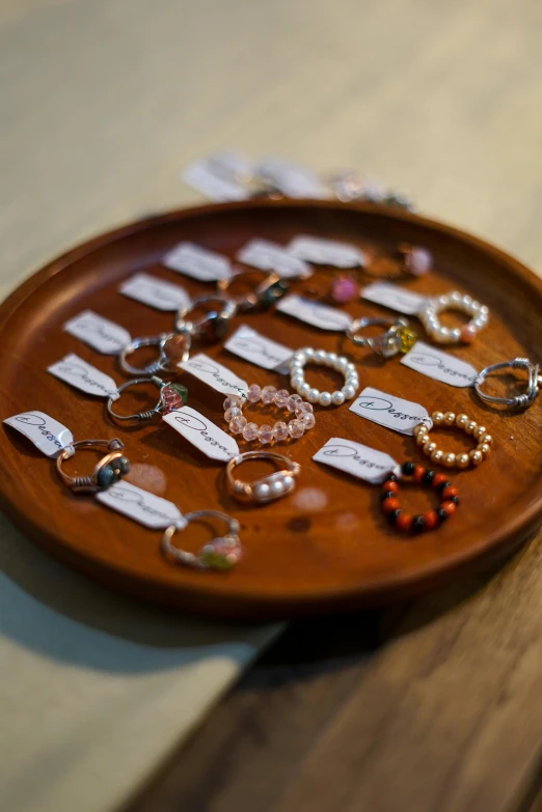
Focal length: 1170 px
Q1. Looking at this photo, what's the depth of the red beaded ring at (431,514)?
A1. ~31.4 cm

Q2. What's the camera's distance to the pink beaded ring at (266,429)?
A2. ~34.6 cm

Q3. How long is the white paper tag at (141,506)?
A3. ~2.6 cm

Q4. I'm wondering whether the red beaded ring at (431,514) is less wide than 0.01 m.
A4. No

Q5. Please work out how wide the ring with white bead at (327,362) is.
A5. ~2.3 cm

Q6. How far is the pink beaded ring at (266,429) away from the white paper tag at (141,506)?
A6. ~4.6 cm

